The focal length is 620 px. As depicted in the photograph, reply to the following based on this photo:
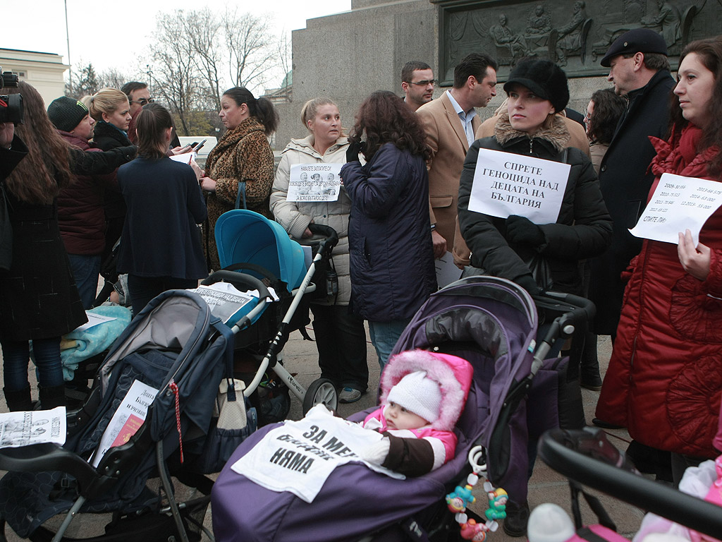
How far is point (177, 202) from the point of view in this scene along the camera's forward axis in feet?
13.3

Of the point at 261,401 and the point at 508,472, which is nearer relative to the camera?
the point at 508,472

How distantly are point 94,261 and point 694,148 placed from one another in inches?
159

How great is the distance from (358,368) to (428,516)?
7.15ft

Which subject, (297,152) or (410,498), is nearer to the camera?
(410,498)

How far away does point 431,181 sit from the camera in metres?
4.33

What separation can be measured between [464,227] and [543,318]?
63cm

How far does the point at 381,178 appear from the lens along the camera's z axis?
11.7ft

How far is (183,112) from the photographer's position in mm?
33781

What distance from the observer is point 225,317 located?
3.24 m

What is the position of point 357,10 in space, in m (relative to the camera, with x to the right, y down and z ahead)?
(-0.06, -3.75, 8.97)

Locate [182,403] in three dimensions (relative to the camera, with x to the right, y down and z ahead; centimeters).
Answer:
(-74, 55, 260)

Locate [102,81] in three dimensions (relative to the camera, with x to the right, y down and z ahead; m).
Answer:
(-14.86, -10.89, 35.84)

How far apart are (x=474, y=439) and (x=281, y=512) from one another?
812 millimetres

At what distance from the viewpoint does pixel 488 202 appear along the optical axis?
290 centimetres

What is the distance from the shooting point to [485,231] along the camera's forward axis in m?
2.85

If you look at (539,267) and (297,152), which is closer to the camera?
(539,267)

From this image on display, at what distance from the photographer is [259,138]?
4695mm

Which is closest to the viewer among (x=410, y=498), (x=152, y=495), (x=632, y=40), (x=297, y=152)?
(x=410, y=498)

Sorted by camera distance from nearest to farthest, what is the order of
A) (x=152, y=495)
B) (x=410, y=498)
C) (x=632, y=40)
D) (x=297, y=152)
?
(x=410, y=498), (x=152, y=495), (x=632, y=40), (x=297, y=152)

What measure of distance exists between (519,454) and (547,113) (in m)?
1.56

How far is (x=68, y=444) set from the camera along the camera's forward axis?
283 centimetres

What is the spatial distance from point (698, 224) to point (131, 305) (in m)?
3.63
